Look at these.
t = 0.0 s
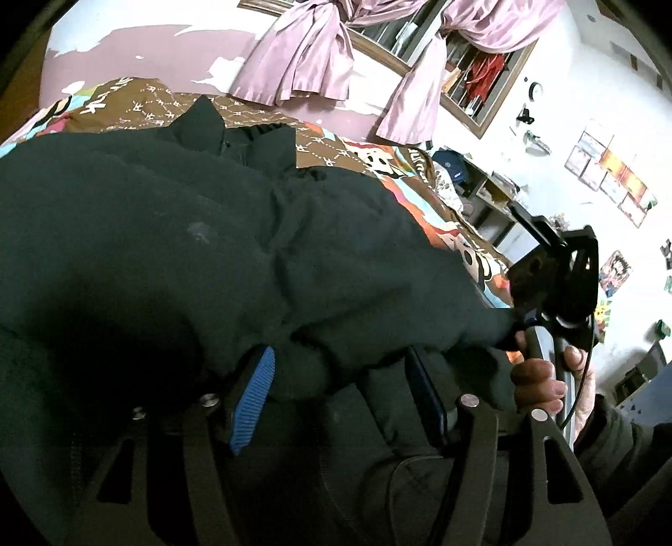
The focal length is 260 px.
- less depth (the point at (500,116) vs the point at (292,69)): the point at (292,69)
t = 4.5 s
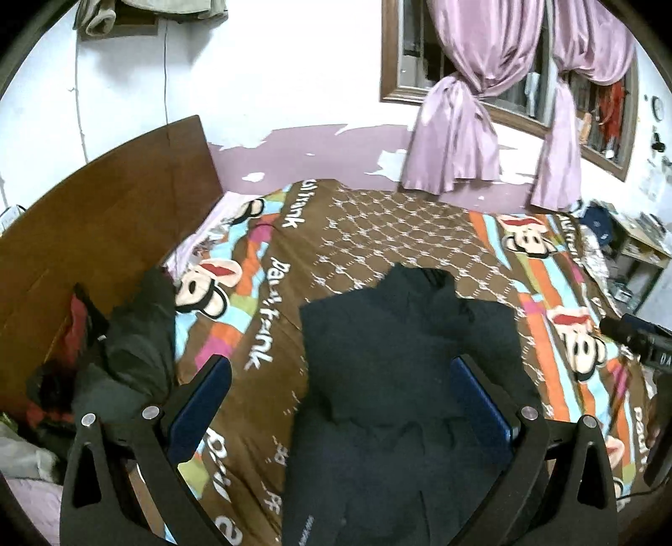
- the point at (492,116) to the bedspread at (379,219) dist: 0.76 metres
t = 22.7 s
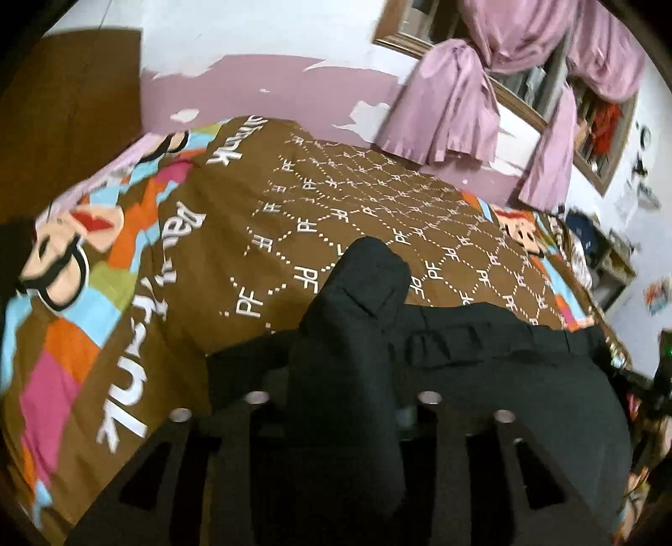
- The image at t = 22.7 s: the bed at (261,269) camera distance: 0.27 metres
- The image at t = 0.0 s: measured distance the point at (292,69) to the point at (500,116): 1.58 metres
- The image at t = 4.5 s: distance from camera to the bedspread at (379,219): 0.94 metres
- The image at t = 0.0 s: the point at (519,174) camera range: 1.75 metres
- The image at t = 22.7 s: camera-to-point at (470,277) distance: 0.39 metres
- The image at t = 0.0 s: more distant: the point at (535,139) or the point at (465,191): the point at (535,139)
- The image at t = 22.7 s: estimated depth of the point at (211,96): 0.65 metres
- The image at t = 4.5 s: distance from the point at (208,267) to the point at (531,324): 0.97 metres
